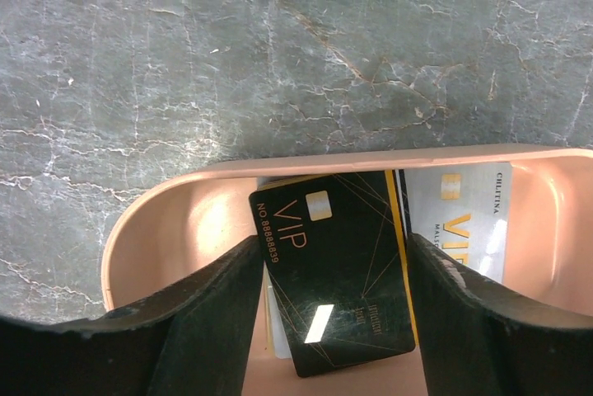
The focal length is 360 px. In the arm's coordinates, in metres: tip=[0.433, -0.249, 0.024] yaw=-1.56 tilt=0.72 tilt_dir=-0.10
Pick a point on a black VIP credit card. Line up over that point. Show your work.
Black VIP credit card: at (326, 216)
Where the gripper would land: (333, 243)
Error right in the image ≈ -0.003 m
Error up in the image ≈ 0.013 m
Image right, in the arm's axes = (cos(yaw), sin(yaw)) = (cos(-1.56), sin(-1.56)) = (0.011, -1.000)
Image up, in the arm's axes = (-sin(yaw), cos(yaw)) = (1.000, 0.011)
Move = error right × image right + error up × image up = -0.003 × (0.011, -1.000) + 0.013 × (1.000, 0.011) = (0.013, 0.003) m
Target = tip + move = (0.433, -0.249) + (0.013, 0.003) = (0.446, -0.246) m
Distance to move = √(0.013² + 0.003²) = 0.013 m
Lined up to begin with (within 0.02 m)? 0.013 < 0.02, so yes
